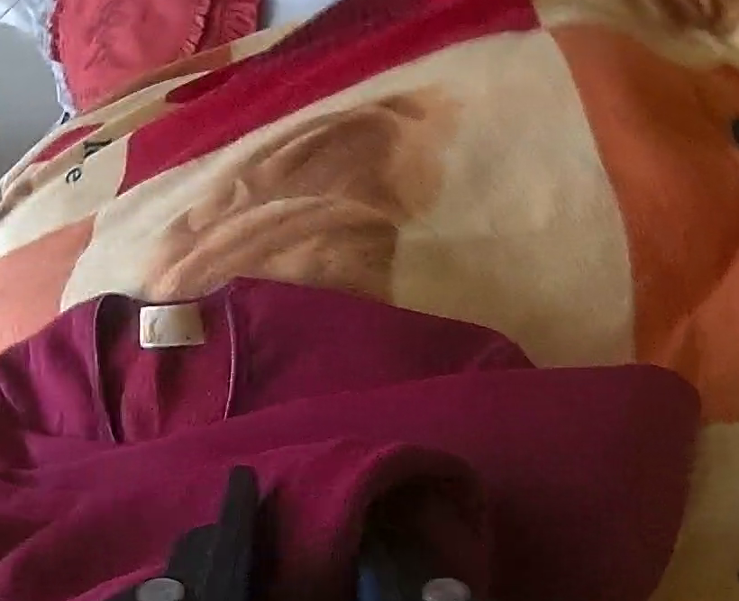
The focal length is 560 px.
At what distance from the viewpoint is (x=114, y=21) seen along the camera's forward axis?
68.5 cm

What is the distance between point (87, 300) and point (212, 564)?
0.798 feet

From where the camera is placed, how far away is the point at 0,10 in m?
1.05

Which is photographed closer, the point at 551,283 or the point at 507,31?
the point at 551,283

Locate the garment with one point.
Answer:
(304, 416)

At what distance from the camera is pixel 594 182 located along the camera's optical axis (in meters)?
0.21

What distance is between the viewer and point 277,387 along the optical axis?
20.8cm

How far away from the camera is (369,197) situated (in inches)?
9.36

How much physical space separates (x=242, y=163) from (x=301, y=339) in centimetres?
14.0

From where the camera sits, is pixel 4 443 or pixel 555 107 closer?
pixel 555 107

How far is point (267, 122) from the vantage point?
1.071ft

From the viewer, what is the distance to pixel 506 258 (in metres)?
0.21

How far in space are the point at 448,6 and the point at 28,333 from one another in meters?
0.35

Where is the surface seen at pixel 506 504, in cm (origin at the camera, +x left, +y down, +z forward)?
(-3.5, 4.9, 12.7)

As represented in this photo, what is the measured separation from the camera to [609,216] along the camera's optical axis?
0.657ft

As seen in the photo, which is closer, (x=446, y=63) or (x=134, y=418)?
(x=134, y=418)

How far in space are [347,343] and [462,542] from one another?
10.5 cm

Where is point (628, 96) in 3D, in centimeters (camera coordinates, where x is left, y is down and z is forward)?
(-11.9, -9.2, 22.0)
